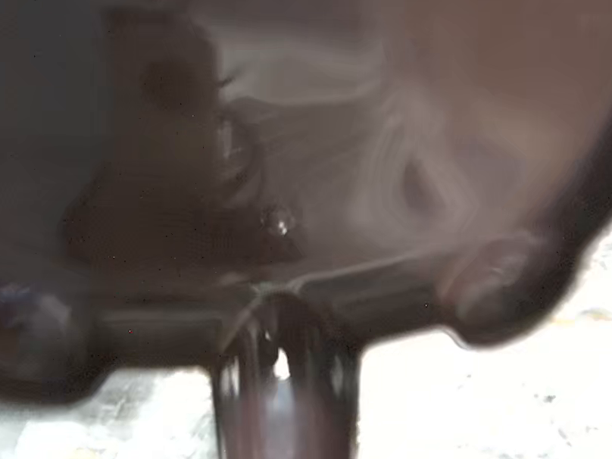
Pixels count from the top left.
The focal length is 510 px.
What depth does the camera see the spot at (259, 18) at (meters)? 0.097 meters.
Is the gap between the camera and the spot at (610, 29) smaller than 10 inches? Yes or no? Yes.
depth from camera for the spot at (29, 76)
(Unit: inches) 3.6 inches.
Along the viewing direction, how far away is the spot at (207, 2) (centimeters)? 9.5 centimeters.
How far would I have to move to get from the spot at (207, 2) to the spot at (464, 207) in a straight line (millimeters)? 68 millimeters.
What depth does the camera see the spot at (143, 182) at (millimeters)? 100 millimeters.
